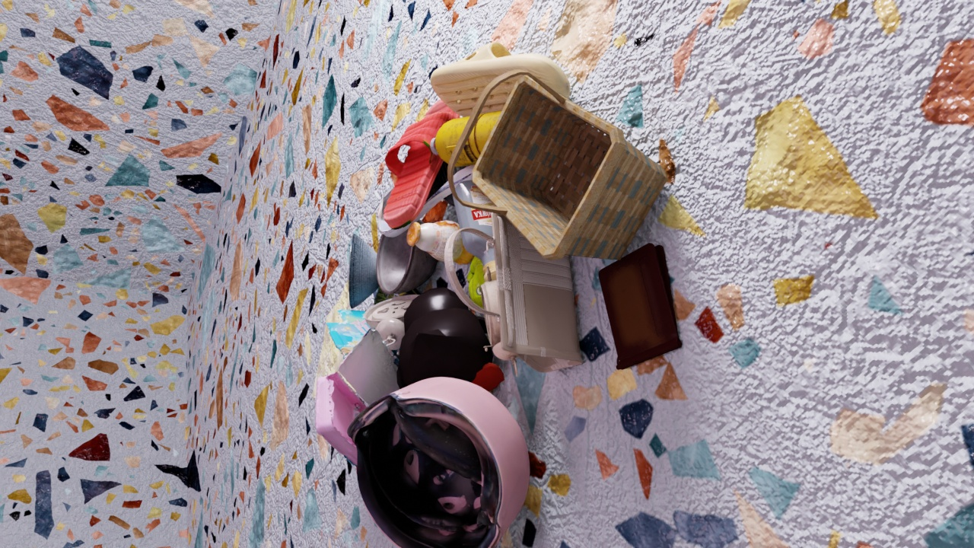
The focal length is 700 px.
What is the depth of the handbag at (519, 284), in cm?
79.7
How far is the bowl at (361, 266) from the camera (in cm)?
127.1
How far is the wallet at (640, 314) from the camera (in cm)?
74.6
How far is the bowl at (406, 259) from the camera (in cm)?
119.5
